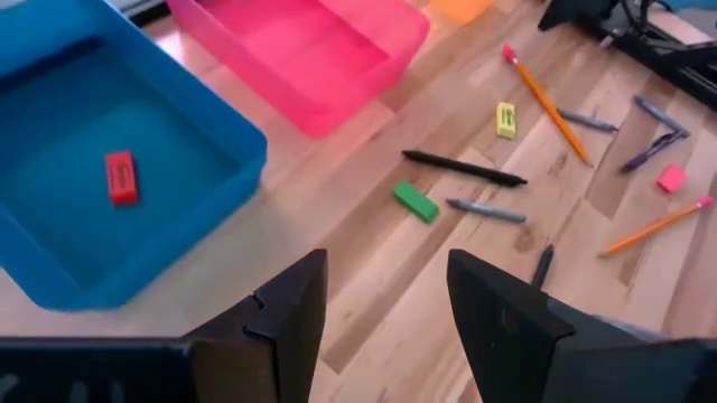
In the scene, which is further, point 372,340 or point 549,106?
point 549,106

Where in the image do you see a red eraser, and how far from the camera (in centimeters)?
(119, 177), 31.8 centimeters

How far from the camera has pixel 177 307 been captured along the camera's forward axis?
0.293 metres

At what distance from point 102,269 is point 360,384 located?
0.753 feet

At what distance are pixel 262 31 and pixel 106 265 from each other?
0.309 metres

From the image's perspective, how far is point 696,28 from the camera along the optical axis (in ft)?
1.967

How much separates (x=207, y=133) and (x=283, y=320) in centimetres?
34.1

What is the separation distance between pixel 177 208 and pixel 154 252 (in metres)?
0.076

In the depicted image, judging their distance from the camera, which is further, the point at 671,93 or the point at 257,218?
the point at 671,93

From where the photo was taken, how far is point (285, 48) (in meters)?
0.432

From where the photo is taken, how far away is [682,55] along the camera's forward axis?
1.705 ft

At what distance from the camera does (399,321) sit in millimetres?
319

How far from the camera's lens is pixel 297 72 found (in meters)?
0.420

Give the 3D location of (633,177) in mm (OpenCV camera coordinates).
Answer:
(338, -34, 445)

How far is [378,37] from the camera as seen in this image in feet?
1.514

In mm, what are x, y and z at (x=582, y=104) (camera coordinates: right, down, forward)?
(299, -135, 486)

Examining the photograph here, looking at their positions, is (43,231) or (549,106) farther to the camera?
(549,106)

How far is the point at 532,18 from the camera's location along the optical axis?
55.1 centimetres
